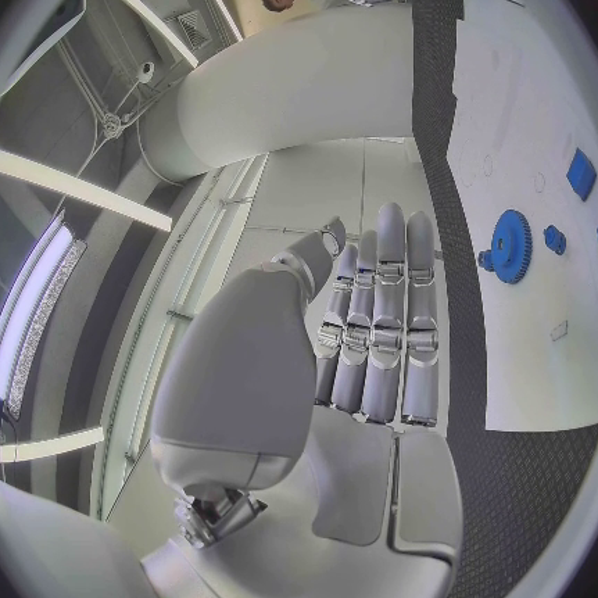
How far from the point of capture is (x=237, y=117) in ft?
3.461

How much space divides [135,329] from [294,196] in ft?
5.045

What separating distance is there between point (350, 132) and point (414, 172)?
1.903 feet

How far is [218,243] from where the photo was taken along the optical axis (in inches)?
69.29

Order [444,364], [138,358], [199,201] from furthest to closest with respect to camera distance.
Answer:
[199,201] → [138,358] → [444,364]

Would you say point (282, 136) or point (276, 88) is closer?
point (276, 88)

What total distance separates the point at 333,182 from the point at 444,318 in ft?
3.515

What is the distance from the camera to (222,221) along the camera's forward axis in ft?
6.122

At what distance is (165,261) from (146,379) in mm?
846

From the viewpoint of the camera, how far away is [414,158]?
121.1 centimetres

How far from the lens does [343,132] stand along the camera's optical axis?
3.582ft

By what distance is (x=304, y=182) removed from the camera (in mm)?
1387

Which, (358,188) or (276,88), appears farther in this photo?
(358,188)

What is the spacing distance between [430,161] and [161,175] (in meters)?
2.213

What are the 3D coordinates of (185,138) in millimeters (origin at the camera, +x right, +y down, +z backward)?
(-931, -1059, -1163)

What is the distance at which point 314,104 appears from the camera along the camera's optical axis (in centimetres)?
94.7

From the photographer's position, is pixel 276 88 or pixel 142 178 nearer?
pixel 276 88

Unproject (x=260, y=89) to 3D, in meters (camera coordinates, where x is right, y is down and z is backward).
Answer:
(-0.237, -1.045, -0.882)

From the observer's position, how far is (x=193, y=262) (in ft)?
5.583

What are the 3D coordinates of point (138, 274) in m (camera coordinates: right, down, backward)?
(-1.411, -0.171, -1.292)

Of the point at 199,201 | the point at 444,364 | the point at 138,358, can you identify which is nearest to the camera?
the point at 444,364

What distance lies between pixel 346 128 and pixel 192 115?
1.128m

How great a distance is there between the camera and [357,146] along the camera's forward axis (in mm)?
1417
